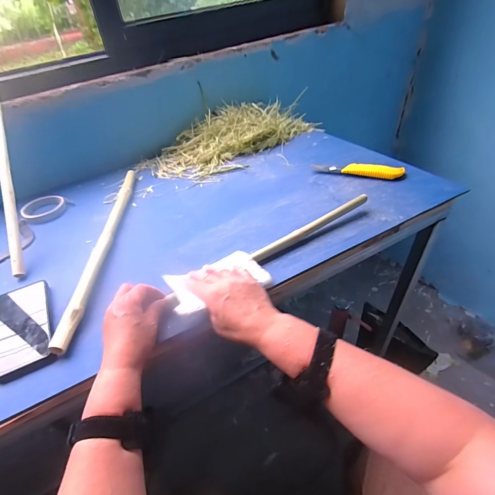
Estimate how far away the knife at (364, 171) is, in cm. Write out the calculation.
Opposite edges: (314, 165), (405, 175)
Real size across the line of sight ≈ 19.6 cm
Apparent size = √((405 − 314)² + (175 − 165)²) = 92 px
Focal length ≈ 310 px
Depth = focal length × real size ÷ apparent size = 310 × 19.6 ÷ 92 = 66.0 cm
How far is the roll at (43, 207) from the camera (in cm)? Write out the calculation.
Opposite edges: (20, 216), (67, 201)
Real size across the line of sight ≈ 10.9 cm
Apparent size = √((67 − 20)² + (216 − 201)²) = 49 px
Depth = focal length × real size ÷ apparent size = 310 × 10.9 ÷ 49 = 69.0 cm
